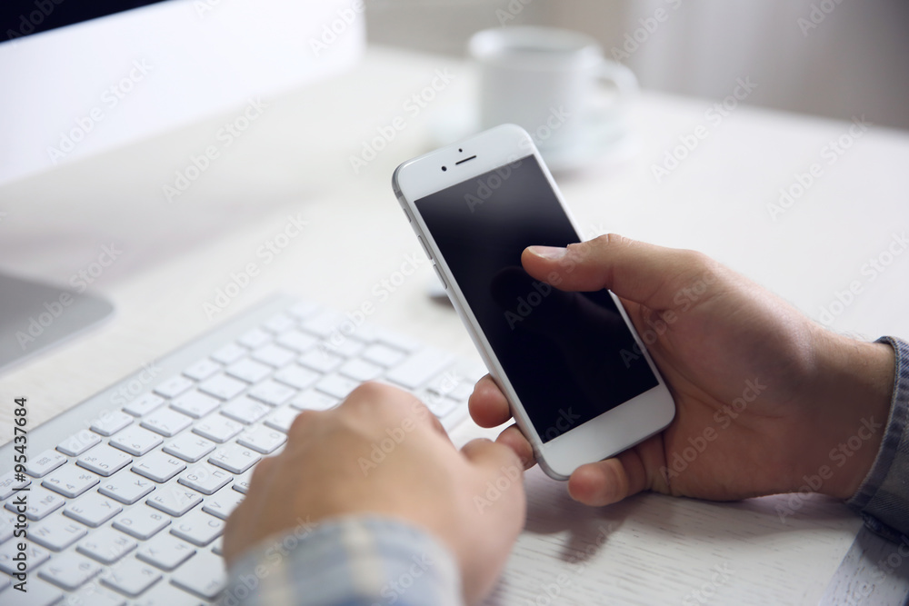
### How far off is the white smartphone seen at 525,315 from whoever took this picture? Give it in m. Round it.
0.45 metres

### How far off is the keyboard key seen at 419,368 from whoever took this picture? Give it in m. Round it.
0.49 metres

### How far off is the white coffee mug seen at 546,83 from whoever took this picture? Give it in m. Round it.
0.68 metres

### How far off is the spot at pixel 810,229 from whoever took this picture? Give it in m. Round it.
0.63 metres

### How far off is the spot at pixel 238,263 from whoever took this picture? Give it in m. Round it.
0.59 metres

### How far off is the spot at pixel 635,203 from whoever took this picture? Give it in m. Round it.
0.66 metres

